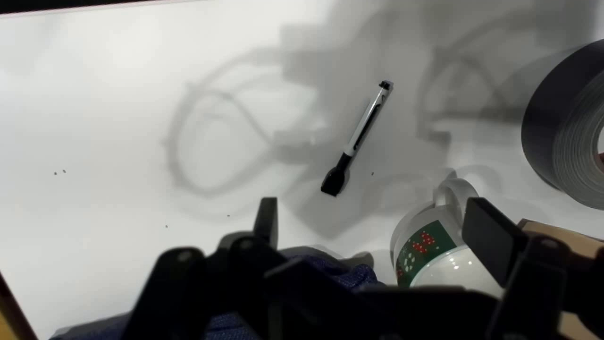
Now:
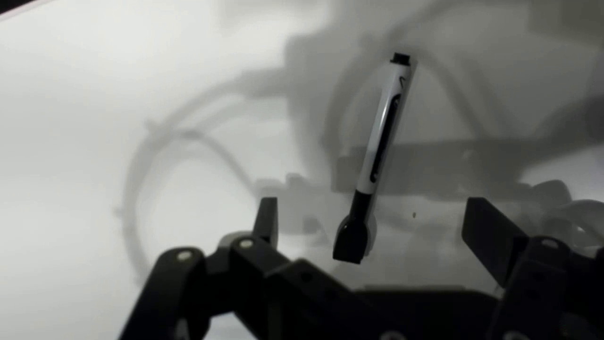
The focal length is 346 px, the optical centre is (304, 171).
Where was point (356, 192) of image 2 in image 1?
[343, 154]
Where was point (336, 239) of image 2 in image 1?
[325, 180]
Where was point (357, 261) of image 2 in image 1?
[334, 195]
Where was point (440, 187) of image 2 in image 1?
[390, 161]
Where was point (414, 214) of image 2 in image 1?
[372, 173]
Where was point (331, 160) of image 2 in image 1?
[333, 133]
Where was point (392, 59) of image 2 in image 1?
[380, 84]
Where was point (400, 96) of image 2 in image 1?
[380, 105]
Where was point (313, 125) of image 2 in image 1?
[327, 110]
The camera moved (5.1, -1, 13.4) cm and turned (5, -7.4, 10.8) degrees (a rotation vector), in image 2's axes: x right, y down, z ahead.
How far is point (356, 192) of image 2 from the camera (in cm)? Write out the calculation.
In image 1: (343, 154)
Lens distortion: small
Without the rotation = (343, 154) rotated by (-5, 7.4, -10.8) degrees = (388, 173)
Disparity in x = 388 − 356 = 32 px
Pixels from centre = 388 − 304 = 84 px
Depth = (focal length × move right − pixels from centre × move ahead) / disparity = (346 × 5.1 − 84 × 13.4) / 32 = (1764.6 − 1125.6) / 32 = 639 / 32 = 20.0 cm
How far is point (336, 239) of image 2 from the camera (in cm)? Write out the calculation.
In image 1: (325, 180)
Lens distortion: small
Without the rotation = (325, 180) rotated by (-5, 7.4, -10.8) degrees = (375, 202)
Disparity in x = 375 − 336 = 39 px
Pixels from centre = 375 − 304 = 71 px
Depth = (focal length × move right − pixels from centre × move ahead) / disparity = (346 × 5.1 − 71 × 13.4) / 39 = (1764.6 − 951.4) / 39 = 813.2 / 39 = 20.9 cm
